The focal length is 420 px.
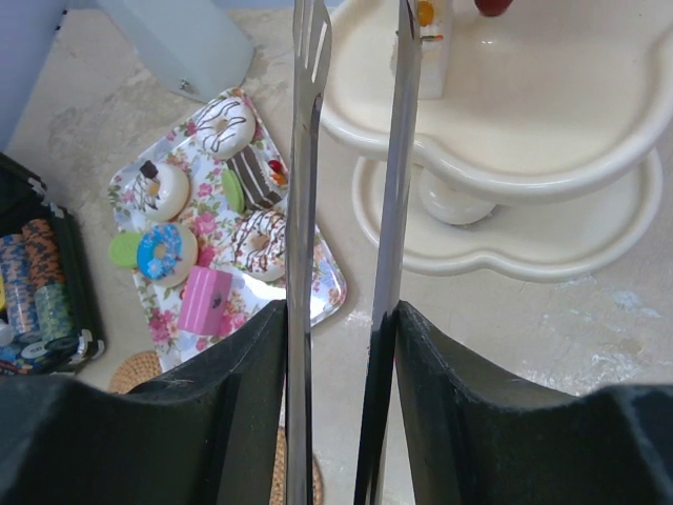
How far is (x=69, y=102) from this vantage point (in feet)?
1.96

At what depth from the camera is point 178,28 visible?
412mm

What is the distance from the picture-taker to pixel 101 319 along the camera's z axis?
1.586ft

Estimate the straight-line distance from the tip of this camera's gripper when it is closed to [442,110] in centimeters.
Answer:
15.4

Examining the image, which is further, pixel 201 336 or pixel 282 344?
pixel 201 336

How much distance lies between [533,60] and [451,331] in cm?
21.2

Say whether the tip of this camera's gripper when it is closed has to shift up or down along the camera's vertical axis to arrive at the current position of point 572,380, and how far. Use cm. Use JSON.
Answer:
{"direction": "down", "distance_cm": 7.5}

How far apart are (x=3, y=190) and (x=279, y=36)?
0.39 m

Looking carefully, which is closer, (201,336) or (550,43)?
(550,43)

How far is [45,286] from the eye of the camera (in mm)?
461

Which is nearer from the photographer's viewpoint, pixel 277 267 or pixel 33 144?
pixel 277 267

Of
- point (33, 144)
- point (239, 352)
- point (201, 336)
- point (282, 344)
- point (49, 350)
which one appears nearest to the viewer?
point (239, 352)

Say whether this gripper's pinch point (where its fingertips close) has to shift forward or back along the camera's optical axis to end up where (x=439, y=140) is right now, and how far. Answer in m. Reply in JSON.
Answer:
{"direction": "forward", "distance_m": 0.086}

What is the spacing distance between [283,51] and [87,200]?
318mm

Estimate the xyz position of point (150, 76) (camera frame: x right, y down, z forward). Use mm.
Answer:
(-261, -246, 551)

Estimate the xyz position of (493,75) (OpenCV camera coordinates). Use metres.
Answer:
(0.087, -0.107, 0.240)

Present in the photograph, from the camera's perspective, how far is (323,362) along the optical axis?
38.3 centimetres

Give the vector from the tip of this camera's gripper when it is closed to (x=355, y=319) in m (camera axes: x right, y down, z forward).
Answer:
(0.012, 0.038, 0.233)

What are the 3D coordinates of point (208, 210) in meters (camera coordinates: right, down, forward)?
(-0.152, -0.053, 0.461)

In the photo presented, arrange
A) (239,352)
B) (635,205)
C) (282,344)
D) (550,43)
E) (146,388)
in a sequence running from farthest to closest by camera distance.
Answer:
(635,205), (550,43), (282,344), (239,352), (146,388)

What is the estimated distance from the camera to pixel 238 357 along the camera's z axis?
0.300ft

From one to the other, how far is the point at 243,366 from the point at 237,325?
0.35 m

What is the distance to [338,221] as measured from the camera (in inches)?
16.12

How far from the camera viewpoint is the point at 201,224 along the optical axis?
0.46m

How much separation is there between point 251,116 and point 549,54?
313 mm

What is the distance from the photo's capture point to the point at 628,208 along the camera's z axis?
1.047 ft

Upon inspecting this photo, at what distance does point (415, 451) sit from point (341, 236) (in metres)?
0.31
